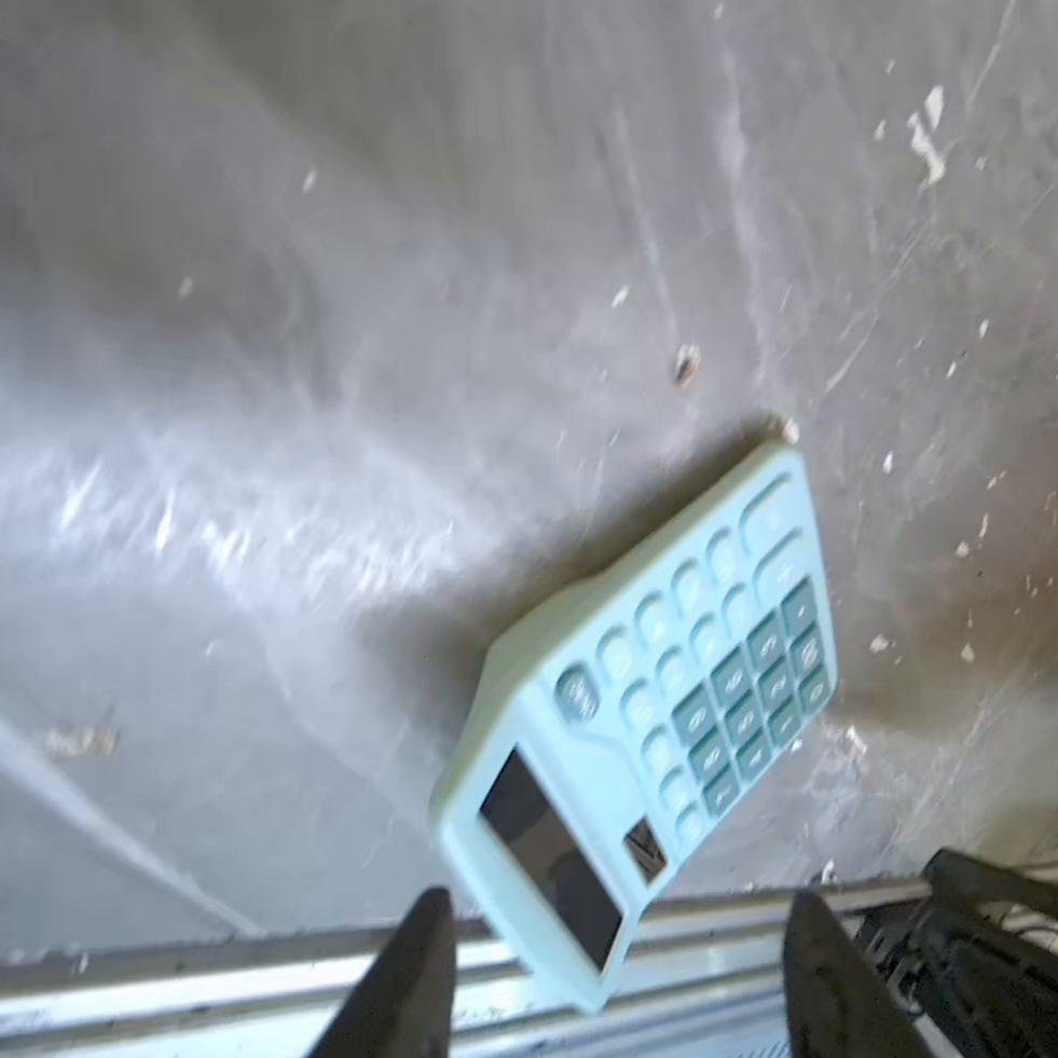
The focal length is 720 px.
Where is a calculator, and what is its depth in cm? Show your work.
Location: (657, 683)
Opposite edges: (483, 910), (806, 478)
Span in pixels = sqrt((806 - 483)^2 + (910 - 478)^2) = 539 px
True span: about 14.6 cm
Depth = focal length * true span / span in pixels = 720 * 14.6 / 539 = 19.5 cm
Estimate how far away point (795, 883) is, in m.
0.37
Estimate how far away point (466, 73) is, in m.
0.14
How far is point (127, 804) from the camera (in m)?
0.17
